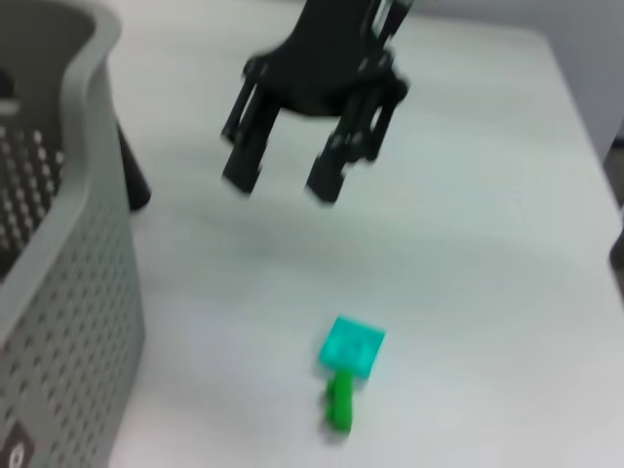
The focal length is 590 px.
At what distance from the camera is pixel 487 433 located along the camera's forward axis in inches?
12.81

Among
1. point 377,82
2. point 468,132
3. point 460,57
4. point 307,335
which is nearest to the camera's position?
point 377,82

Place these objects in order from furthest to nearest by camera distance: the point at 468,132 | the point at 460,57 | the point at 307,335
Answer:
the point at 460,57
the point at 468,132
the point at 307,335

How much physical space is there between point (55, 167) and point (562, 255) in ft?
1.134

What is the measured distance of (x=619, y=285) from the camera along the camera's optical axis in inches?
16.57

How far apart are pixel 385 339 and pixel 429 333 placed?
2.9cm

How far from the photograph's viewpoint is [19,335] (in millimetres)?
183

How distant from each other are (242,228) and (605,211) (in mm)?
292

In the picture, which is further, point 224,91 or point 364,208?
point 224,91

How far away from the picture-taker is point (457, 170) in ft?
1.683

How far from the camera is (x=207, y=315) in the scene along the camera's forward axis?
37.3 cm

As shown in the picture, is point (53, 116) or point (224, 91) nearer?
point (53, 116)

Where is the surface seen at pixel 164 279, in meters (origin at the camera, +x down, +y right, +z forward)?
(0.028, -0.094, 0.394)

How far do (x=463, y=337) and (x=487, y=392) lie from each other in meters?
0.040

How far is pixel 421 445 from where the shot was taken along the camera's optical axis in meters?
0.317

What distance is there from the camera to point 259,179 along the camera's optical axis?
48.3cm

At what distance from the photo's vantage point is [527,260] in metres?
0.432

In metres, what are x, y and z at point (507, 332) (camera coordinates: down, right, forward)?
(0.061, 0.128, 0.379)

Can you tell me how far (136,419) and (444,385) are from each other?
0.172 m

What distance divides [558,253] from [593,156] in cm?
15.3

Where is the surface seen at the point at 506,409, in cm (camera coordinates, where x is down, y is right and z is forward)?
(9.7, 11.3, 33.7)

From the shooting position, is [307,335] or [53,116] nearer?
[53,116]

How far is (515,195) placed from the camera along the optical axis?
0.491 metres
